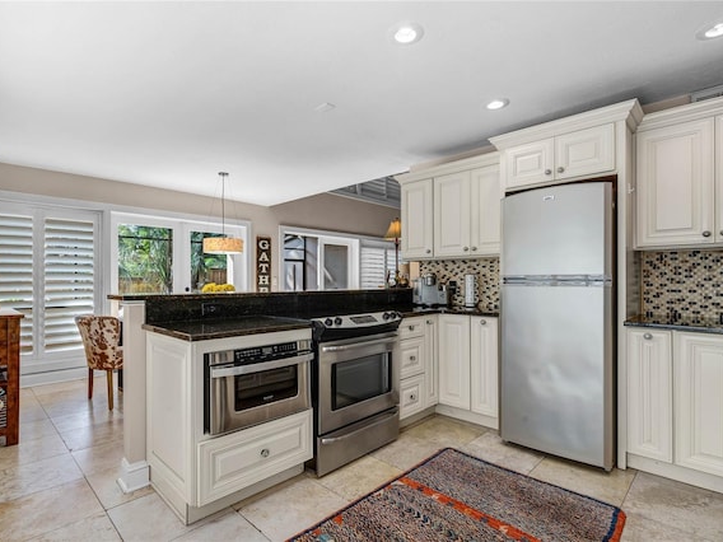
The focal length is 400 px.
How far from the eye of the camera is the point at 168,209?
5437 mm

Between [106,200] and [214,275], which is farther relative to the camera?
[214,275]

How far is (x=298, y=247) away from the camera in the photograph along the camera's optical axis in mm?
6926

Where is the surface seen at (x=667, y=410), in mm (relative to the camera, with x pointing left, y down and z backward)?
(-1789, 815, -2331)

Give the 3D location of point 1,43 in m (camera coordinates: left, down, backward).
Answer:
(1.88, -1.19, -2.04)

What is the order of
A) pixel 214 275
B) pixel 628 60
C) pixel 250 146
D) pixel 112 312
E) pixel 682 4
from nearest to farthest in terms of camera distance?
pixel 682 4 → pixel 628 60 → pixel 250 146 → pixel 112 312 → pixel 214 275

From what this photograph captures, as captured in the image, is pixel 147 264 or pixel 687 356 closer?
pixel 687 356

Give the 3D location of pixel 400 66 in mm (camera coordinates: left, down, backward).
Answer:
(-222, -1179, -2284)

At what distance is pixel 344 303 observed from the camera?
337cm

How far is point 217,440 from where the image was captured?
6.33ft

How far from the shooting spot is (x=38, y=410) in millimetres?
3527

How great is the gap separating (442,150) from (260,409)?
112 inches

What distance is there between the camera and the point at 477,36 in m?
2.00

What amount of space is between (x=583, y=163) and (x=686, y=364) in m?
1.34

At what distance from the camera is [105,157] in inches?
156

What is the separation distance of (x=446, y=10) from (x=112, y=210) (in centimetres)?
471

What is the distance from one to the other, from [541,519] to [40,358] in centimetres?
517

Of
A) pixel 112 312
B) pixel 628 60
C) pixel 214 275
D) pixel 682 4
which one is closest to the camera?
pixel 682 4

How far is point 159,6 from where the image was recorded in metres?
1.77

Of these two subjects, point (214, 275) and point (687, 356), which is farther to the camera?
point (214, 275)

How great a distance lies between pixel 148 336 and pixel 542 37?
2.67 metres

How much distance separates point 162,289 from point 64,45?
389 cm

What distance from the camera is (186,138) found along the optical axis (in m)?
3.46
